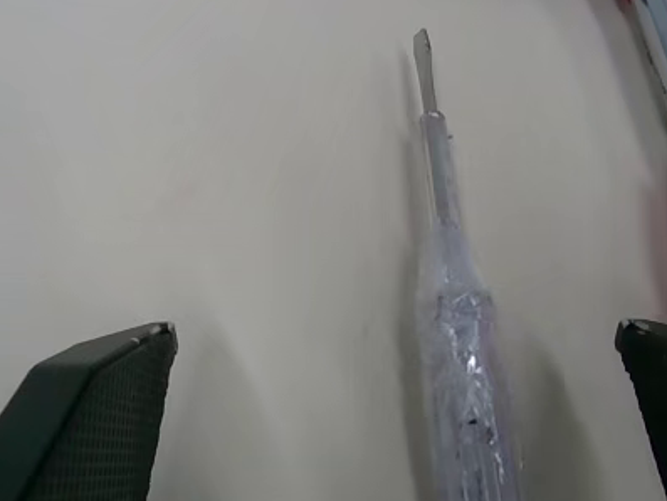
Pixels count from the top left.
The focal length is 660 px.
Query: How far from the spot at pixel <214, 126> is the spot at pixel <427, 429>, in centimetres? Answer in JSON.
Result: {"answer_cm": 7.1}
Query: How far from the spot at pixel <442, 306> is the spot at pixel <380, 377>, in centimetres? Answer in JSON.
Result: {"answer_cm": 1.6}
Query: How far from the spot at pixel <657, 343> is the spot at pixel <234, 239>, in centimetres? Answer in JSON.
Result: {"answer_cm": 7.2}
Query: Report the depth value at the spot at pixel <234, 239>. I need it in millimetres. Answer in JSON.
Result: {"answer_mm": 122}
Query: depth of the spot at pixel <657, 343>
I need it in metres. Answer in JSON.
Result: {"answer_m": 0.088}
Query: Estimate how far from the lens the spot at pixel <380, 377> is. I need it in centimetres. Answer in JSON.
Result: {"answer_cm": 10.9}
